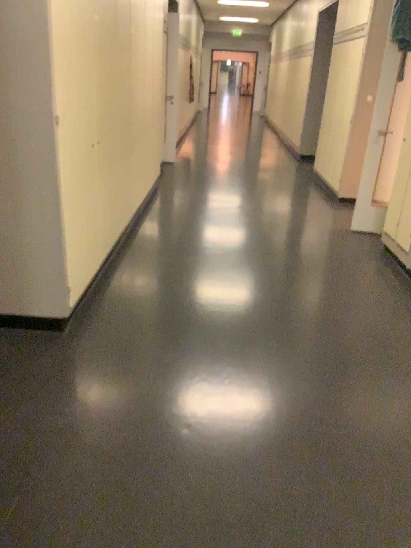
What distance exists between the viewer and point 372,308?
122 inches

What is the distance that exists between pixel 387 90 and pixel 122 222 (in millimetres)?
2662

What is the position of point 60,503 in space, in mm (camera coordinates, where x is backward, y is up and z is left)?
(-1570, -802, 494)

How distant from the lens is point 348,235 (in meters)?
4.54

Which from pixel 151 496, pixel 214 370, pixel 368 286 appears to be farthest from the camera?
pixel 368 286

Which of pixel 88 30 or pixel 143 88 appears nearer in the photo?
pixel 88 30

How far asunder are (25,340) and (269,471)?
148 cm

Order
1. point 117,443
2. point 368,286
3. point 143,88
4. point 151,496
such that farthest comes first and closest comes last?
point 143,88 > point 368,286 > point 117,443 > point 151,496

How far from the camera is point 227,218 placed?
4.76m

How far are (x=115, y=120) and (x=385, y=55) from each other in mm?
2550

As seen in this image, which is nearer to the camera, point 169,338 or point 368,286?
point 169,338

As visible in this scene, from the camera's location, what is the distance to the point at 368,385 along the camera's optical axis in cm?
230

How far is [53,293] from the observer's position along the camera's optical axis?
2498mm

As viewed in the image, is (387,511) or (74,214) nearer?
(387,511)

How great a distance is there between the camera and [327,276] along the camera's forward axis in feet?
11.7

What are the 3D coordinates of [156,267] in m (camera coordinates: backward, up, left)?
(-3.50, 0.00, 0.37)

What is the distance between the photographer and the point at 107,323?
2.71m

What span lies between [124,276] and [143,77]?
2142 millimetres

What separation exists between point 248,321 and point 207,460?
1138 mm

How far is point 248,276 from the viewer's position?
3447 millimetres

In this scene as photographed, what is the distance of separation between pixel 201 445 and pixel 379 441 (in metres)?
0.76

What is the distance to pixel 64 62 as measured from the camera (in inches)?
85.5

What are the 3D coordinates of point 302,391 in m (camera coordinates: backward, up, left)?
(-2.22, -0.60, -0.47)
